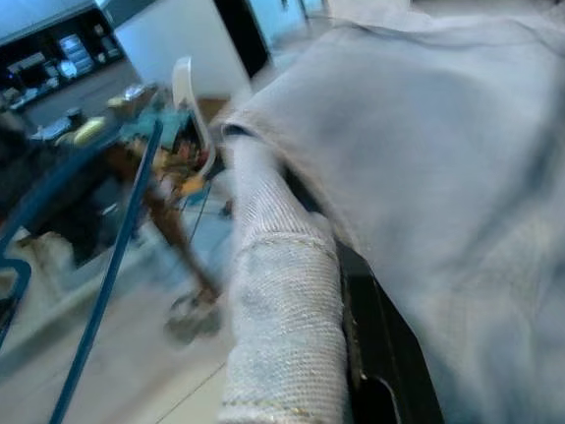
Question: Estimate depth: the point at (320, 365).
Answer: Approximately 6.6 centimetres.

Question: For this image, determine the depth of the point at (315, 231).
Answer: Approximately 8.5 centimetres.

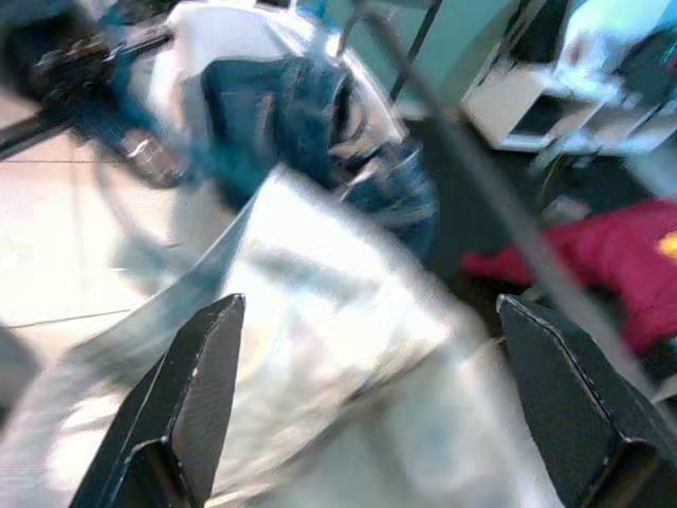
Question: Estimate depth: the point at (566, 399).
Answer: Approximately 8.2 centimetres.

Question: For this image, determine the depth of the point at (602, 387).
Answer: Approximately 7.5 centimetres.

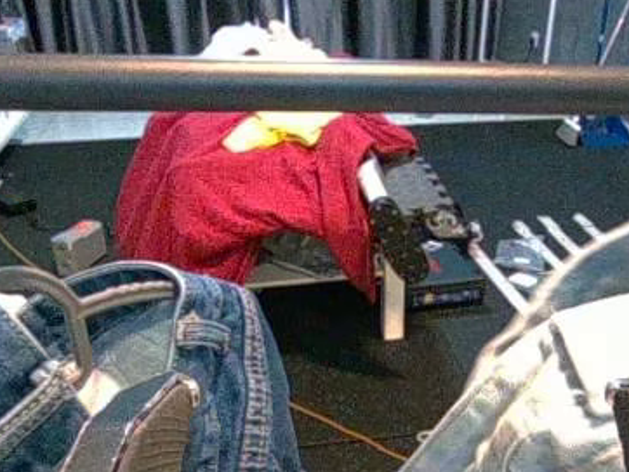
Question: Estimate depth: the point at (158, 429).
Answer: Approximately 9.2 centimetres.

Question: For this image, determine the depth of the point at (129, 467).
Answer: Approximately 8.1 centimetres.

